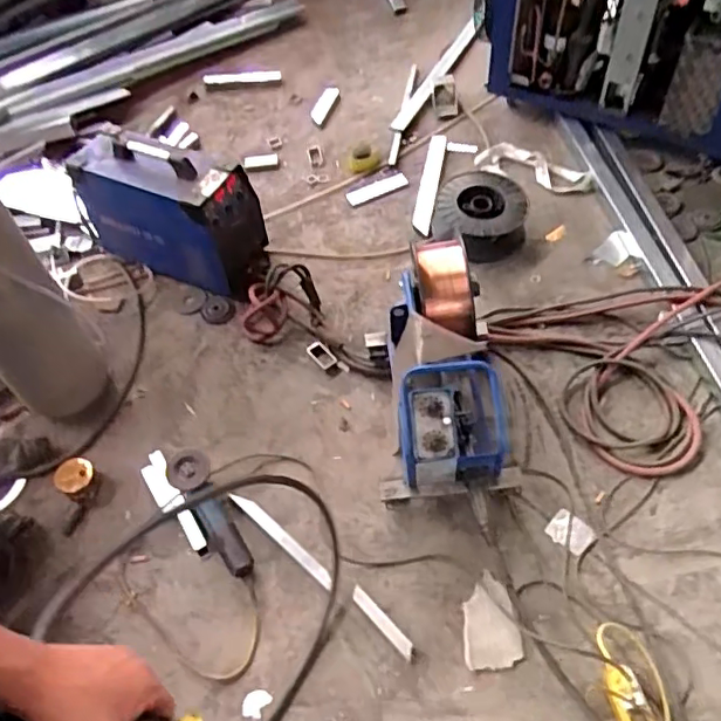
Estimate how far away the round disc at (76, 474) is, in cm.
146.2
